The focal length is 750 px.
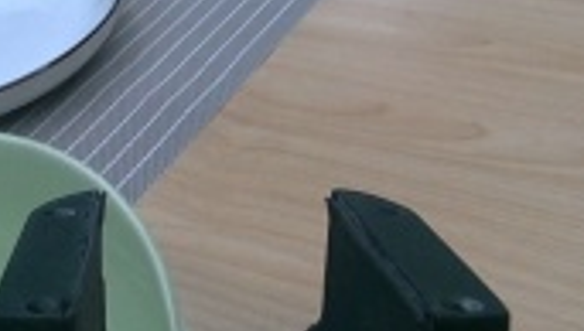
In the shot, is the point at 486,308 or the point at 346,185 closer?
the point at 486,308

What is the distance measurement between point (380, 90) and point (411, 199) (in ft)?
0.231

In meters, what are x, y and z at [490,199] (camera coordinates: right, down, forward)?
(0.071, 0.013, 0.291)

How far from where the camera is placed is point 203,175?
1.025 ft

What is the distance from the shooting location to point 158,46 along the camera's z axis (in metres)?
0.391

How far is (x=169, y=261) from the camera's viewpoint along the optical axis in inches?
10.91

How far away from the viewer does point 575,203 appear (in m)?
0.287

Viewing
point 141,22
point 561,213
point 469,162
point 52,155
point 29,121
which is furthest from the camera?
point 141,22

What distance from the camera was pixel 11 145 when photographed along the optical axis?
142mm

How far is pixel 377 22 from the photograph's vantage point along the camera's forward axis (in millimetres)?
389

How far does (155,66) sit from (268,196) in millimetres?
116

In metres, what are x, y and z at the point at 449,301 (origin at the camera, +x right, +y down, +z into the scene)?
(0.015, 0.014, 0.078)

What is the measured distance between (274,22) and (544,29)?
5.00 inches

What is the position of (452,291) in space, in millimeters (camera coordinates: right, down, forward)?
(16, 13, 80)

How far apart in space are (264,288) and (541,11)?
20.7cm

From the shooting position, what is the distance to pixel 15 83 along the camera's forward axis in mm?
318

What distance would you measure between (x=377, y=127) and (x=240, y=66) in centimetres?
8.1

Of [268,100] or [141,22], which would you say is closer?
[268,100]

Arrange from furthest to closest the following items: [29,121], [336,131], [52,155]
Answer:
1. [29,121]
2. [336,131]
3. [52,155]

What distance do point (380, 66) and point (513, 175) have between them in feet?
0.293

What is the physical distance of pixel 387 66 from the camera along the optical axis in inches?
14.16

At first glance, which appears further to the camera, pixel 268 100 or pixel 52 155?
pixel 268 100

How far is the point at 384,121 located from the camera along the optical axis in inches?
12.99
